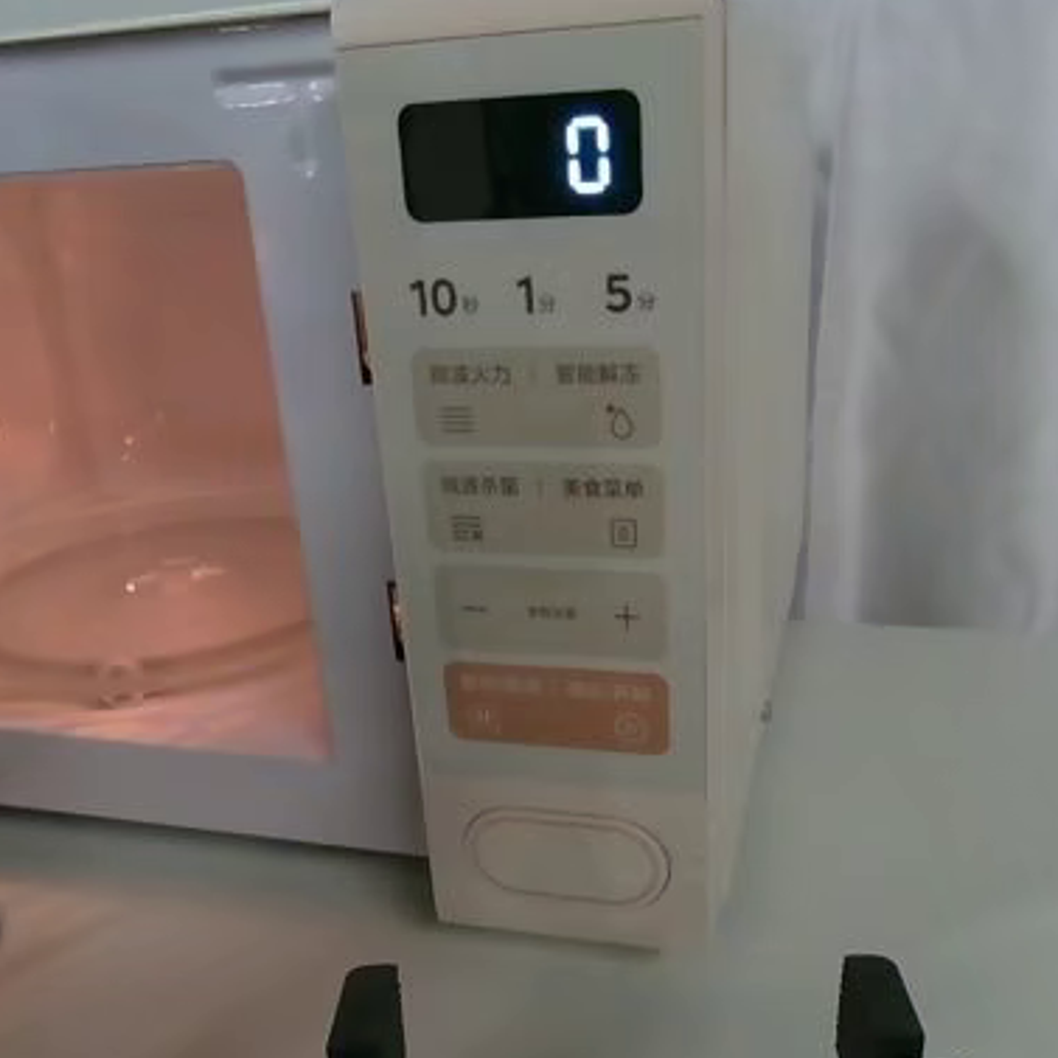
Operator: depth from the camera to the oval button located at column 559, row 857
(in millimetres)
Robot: About 304mm from the camera.
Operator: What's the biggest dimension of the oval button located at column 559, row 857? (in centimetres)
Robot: 5.6cm, roughly.
